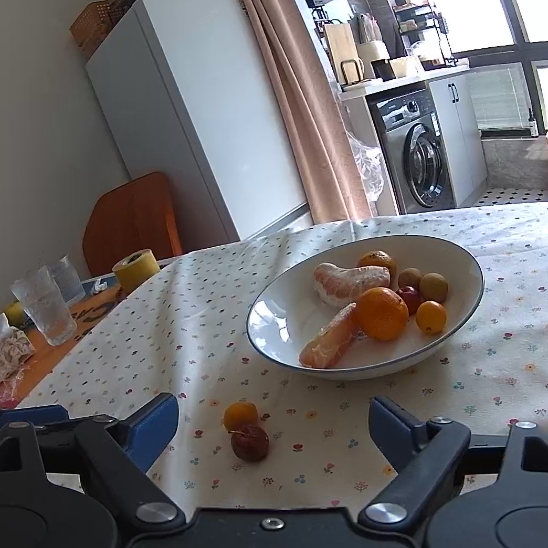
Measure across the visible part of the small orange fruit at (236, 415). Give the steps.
Actual size ≈ 2.7 cm
Opposite edges: (222, 421), (256, 409)
Size in the image = √((256 − 222)² + (421 − 409)²) = 36 px
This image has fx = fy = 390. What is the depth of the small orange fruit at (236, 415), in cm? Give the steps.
Distance from the camera = focal length × actual size / size in the image = 390 × 2.7 / 36 = 29.2 cm
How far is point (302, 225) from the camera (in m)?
1.343
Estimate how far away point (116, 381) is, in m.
0.407
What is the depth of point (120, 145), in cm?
135.0
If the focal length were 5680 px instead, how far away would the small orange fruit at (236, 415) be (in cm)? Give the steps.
Distance from the camera = focal length × actual size / size in the image = 5680 × 2.7 / 36 = 426.0 cm
